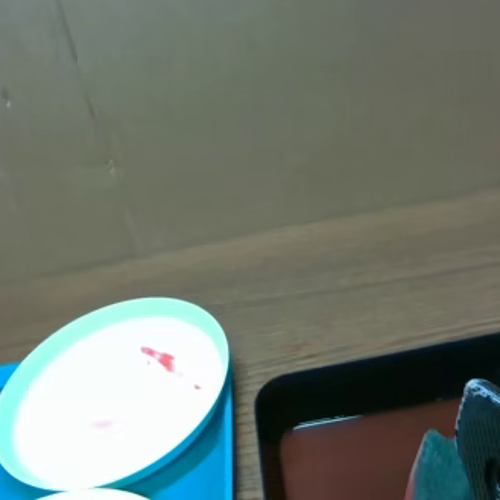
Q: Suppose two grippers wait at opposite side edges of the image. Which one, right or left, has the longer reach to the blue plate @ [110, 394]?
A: Right.
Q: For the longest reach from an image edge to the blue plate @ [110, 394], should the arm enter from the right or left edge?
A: Right.
